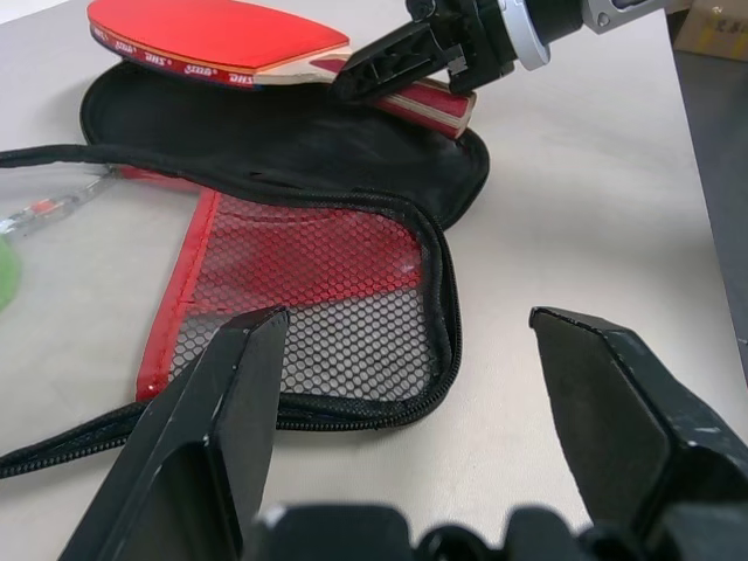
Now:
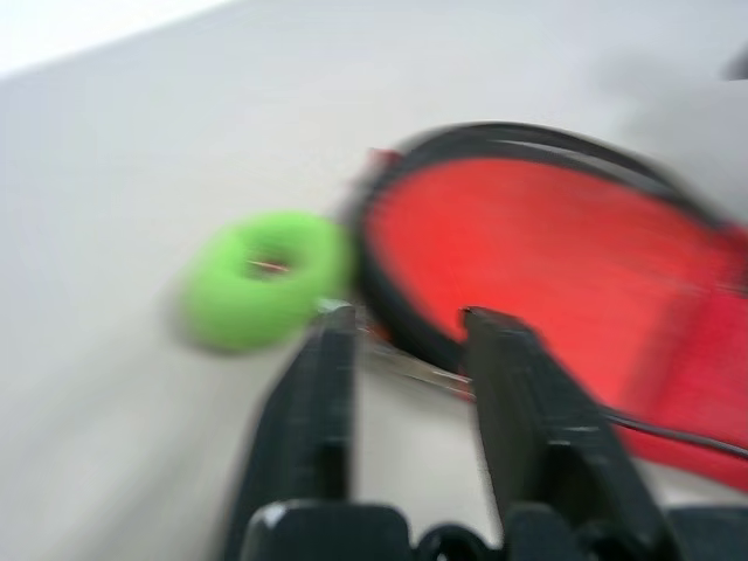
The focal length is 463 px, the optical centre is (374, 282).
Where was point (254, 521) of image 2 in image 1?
on the gripper
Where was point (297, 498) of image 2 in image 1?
on the gripper
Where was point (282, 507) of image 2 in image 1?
on the gripper
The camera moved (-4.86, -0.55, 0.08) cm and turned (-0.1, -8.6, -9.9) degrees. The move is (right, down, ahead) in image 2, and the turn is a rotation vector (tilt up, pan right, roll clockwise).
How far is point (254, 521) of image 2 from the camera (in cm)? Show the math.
In image 1: it moves with the camera, so can't triangulate
Depth by eye ≈ 5.4 cm
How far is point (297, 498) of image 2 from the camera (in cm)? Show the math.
In image 1: it moves with the camera, so can't triangulate
Depth by eye ≈ 5.8 cm
